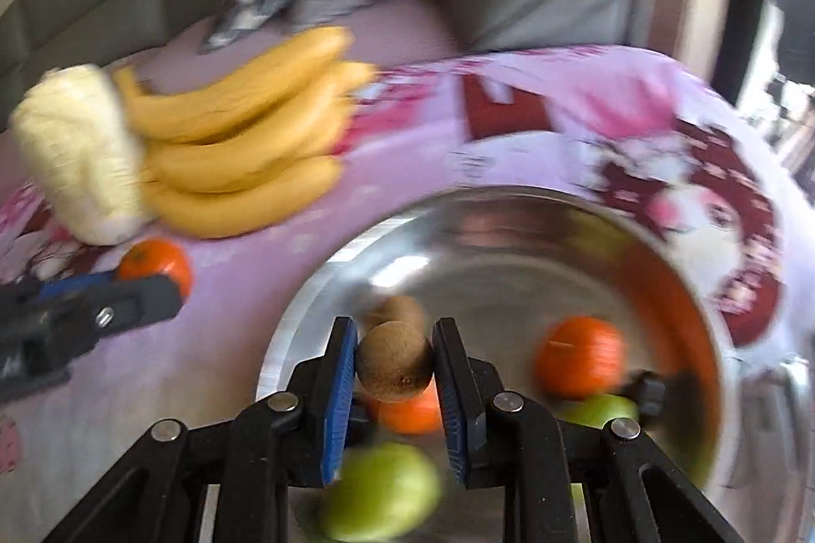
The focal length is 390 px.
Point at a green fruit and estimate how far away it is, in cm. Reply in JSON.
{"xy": [388, 489], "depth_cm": 13.4}
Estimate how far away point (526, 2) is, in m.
0.368
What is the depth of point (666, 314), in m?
0.168
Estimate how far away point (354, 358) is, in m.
0.113
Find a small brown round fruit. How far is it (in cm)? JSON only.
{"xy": [395, 352], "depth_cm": 10.8}
